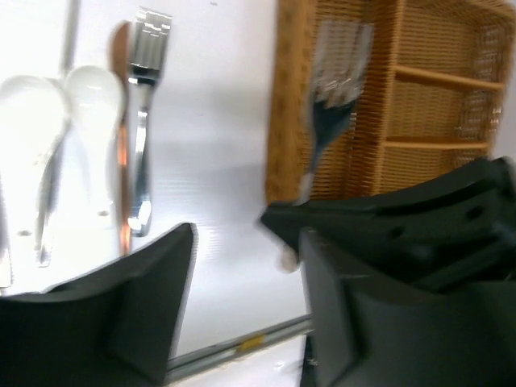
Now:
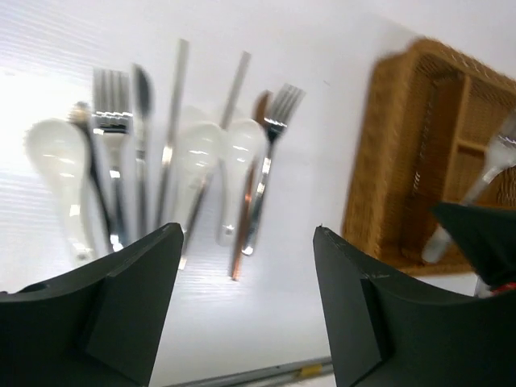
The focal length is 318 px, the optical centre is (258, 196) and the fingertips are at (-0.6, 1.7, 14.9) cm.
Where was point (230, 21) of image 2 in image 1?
out of view
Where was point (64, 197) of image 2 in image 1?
out of view
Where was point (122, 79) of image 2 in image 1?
out of view
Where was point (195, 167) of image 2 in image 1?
[28, 137]
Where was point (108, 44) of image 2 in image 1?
out of view
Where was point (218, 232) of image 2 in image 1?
[90, 212]
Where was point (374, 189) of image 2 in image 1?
[290, 140]
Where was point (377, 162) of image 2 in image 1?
[290, 106]
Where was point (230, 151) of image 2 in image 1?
[78, 109]
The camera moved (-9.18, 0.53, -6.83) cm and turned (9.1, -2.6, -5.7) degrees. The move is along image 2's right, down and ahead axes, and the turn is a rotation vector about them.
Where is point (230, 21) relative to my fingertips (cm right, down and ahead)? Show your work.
Match in image 1: out of view, so can't triangulate
Estimated depth ≈ 30.9 cm
Right of the camera ≈ -2.7 cm
Down from the camera ≈ -17.2 cm
Offset = (right, down, depth) - fingertips = (-2.7, -17.2, 30.9) - (-0.6, 1.7, 14.9) = (-2.1, -18.9, 16.0) cm
Between the fingers? no
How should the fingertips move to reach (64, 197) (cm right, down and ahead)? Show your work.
Match in image 1: out of view, so can't triangulate
Estimated depth ≈ 26.4 cm
Right of the camera = (x - centre x) * depth / focal length = (64 - 258) * 26.4 / 318 = -16.1 cm
Down from the camera = (y - centre y) * depth / focal length = (197 - 196) * 26.4 / 318 = 0.1 cm
Offset = (right, down, depth) - fingertips = (-16.1, 0.1, 26.4) - (-0.6, 1.7, 14.9) = (-15.5, -1.6, 11.5) cm
Between the fingers? no
